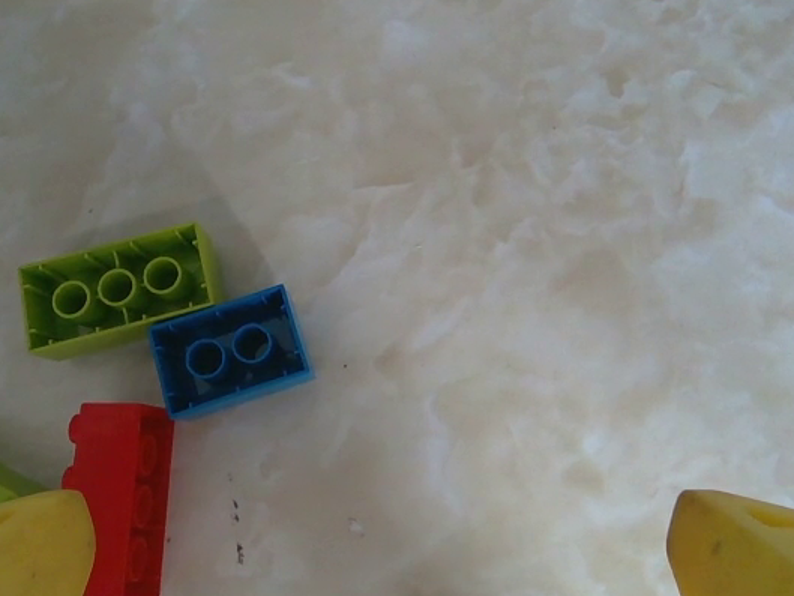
In a y-up frame laid over the photo, is the y component of the offset vector from the blue lego at (236, 352) toward the red lego at (119, 472) positive or negative?
negative

After a pan to centre the red lego at (119, 472) that stops halfway, on which side of centre does the red lego at (119, 472) remain, left or right?
left

If I nudge the red lego at (119, 472) horizontally to decrease its separation from the gripper, does it move right or left?
right

